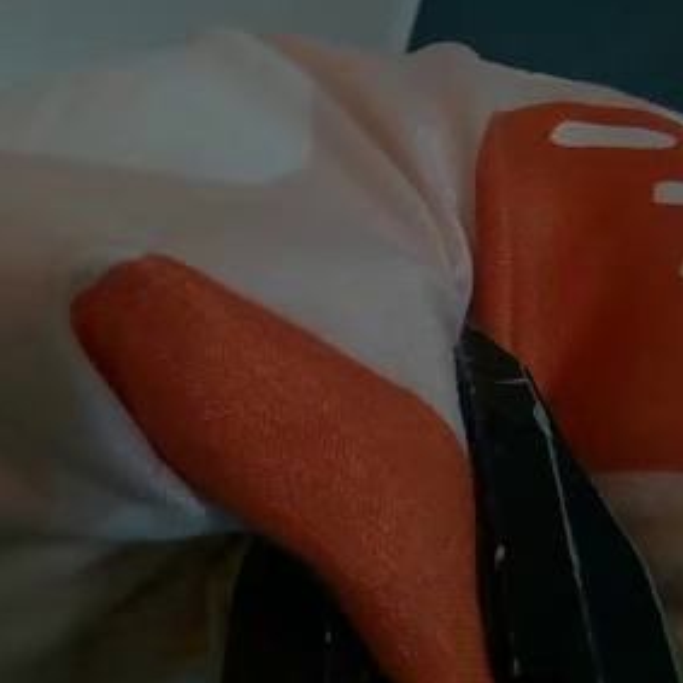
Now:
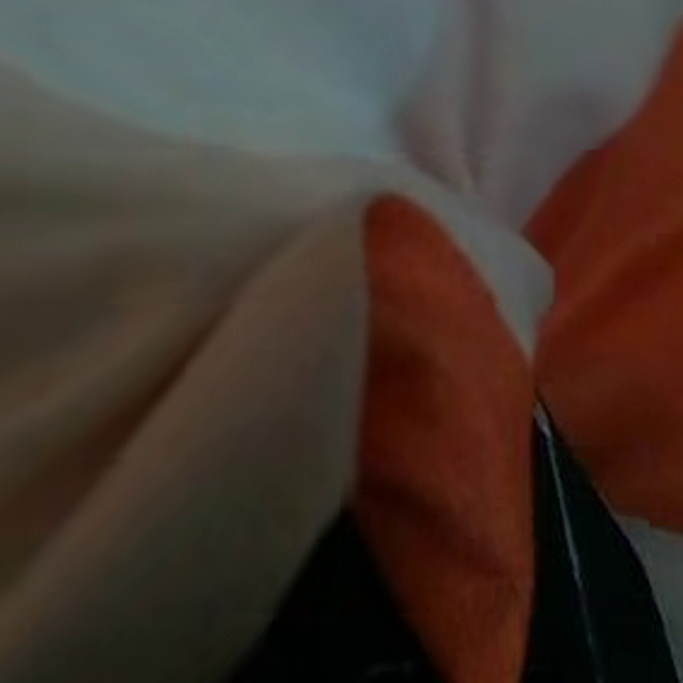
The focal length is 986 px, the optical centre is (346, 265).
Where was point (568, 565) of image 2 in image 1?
on the gripper
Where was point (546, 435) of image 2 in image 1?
on the gripper
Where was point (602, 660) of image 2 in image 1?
on the gripper
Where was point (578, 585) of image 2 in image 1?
on the gripper
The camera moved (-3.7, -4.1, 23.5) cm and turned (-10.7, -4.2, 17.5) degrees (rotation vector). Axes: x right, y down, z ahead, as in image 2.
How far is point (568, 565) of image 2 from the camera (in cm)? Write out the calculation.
Match in image 1: it moves with the camera, so can't triangulate
Depth by eye ~ 7.0 cm
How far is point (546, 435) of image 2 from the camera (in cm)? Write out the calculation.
Match in image 1: it moves with the camera, so can't triangulate
Depth by eye ~ 7.5 cm
